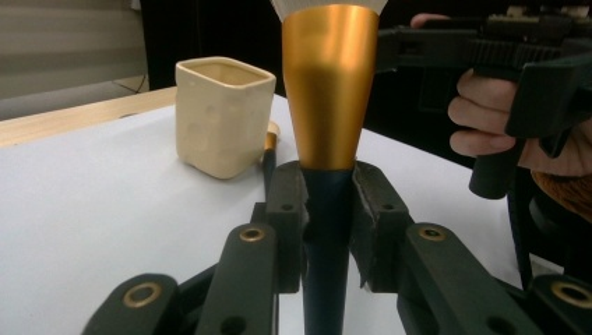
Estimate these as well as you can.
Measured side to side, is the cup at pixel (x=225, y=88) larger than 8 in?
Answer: nope
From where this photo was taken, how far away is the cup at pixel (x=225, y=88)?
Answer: ~27.2 cm
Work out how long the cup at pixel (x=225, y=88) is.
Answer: ~13.8 cm
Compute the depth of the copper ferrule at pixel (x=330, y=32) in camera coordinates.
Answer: ~7.3 cm
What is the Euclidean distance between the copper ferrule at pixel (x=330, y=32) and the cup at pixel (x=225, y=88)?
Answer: ~21.5 cm
